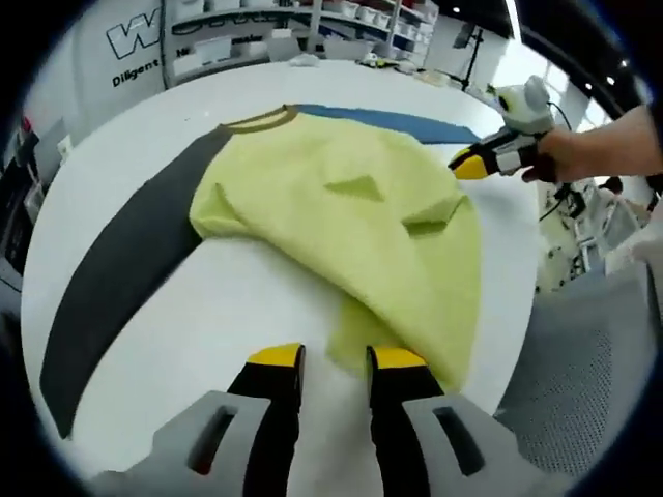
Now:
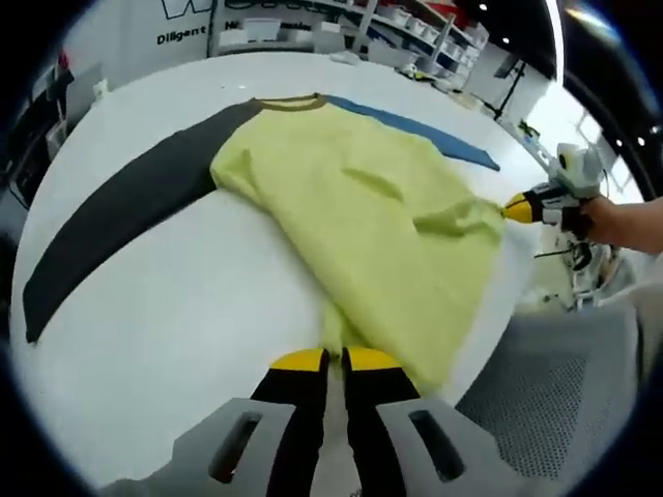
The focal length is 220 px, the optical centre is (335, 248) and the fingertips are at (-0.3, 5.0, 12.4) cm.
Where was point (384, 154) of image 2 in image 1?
[365, 156]
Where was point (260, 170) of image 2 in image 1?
[245, 202]
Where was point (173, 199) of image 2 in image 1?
[166, 256]
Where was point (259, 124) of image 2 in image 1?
[232, 152]
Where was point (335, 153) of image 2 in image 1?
[316, 166]
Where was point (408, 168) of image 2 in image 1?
[390, 166]
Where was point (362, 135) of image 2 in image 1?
[339, 140]
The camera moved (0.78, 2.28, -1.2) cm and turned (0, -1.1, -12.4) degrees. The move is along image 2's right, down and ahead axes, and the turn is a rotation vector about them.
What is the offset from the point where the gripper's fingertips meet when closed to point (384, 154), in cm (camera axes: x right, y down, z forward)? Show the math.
Same point in image 1: (365, 156)
Lens distortion: too large to triangulate
Estimated depth ≈ 25.8 cm
Right of the camera ≈ 6.2 cm
Down from the camera ≈ -11.9 cm
Offset = (right, down, depth) - fingertips = (6.2, -11.9, 25.8) - (-0.3, 5.0, 12.4) = (6.5, -16.9, 13.4) cm
Is that point where the fingertips would close? no
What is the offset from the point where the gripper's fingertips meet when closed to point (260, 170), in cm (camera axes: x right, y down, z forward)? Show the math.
Same point in image 1: (245, 202)
Lens distortion: too large to triangulate
Estimated depth ≈ 18.1 cm
Right of the camera ≈ -6.8 cm
Down from the camera ≈ -7.0 cm
Offset = (right, down, depth) - fingertips = (-6.8, -7.0, 18.1) - (-0.3, 5.0, 12.4) = (-6.5, -12.0, 5.7) cm
Is that point where the fingertips would close? no
